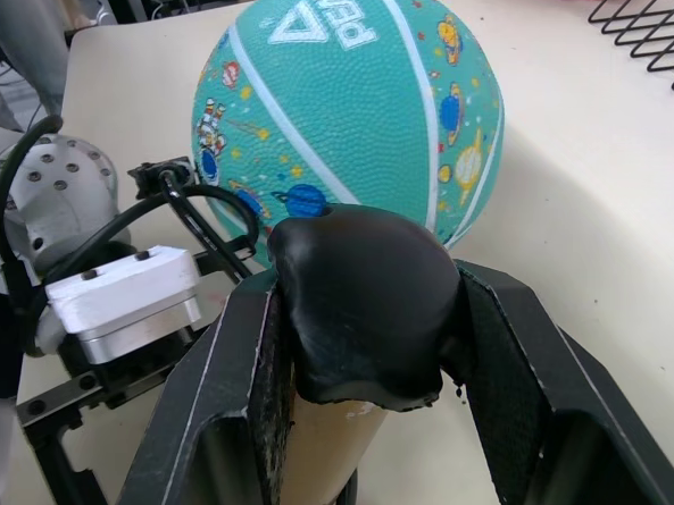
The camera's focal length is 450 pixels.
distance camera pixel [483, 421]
about 76 millimeters
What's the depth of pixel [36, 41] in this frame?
about 998 millimeters
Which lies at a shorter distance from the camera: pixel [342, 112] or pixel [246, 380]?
pixel [246, 380]
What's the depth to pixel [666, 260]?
about 284 millimeters
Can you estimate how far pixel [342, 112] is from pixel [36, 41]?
about 1165 millimeters
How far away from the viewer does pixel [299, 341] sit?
about 75 millimeters
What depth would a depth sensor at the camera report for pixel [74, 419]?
about 172 millimeters
